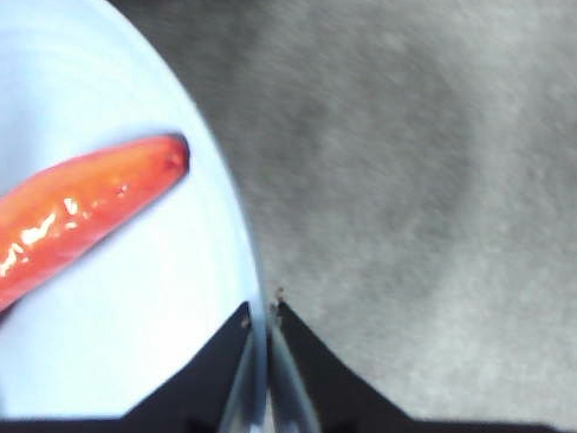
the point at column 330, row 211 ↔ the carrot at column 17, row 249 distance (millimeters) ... 116
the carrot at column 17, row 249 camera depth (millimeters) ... 151
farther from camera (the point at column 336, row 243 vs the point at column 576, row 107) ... point at column 336, row 243
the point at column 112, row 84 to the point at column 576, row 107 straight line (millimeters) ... 149
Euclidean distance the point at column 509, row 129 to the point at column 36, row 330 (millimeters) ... 177
